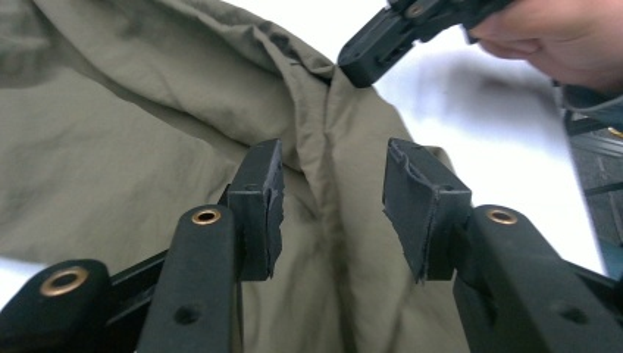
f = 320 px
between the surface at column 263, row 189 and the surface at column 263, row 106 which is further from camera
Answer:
the surface at column 263, row 106
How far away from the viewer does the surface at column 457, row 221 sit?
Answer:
0.078m
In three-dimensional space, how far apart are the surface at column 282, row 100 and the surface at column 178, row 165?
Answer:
0.075m
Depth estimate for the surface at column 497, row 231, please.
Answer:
0.067m
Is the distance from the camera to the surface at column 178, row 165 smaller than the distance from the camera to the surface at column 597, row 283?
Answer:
nope
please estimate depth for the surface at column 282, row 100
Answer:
0.203m
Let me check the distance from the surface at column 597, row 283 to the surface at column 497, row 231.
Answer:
0.020m
